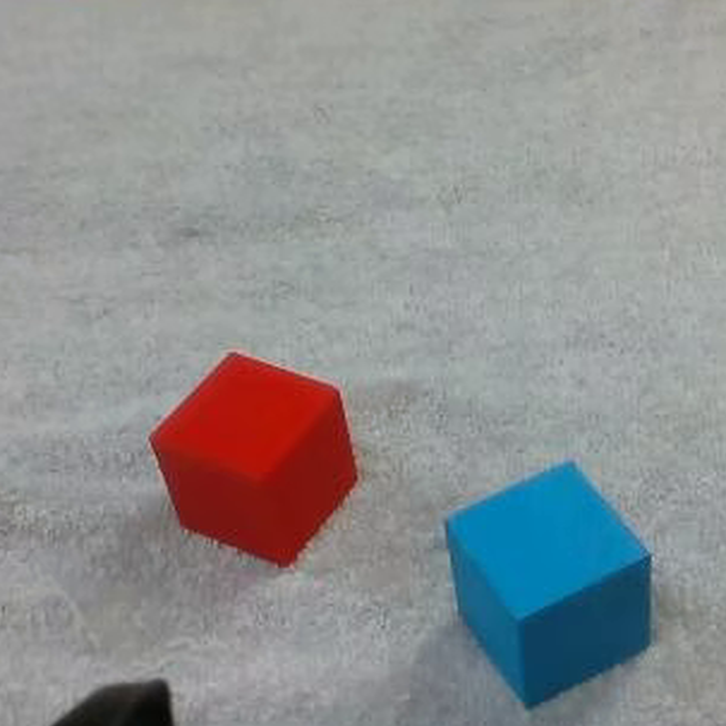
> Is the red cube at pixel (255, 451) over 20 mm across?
yes
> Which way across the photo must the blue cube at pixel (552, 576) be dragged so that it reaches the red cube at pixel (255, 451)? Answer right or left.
left
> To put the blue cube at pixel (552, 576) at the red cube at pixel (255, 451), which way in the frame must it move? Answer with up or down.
up
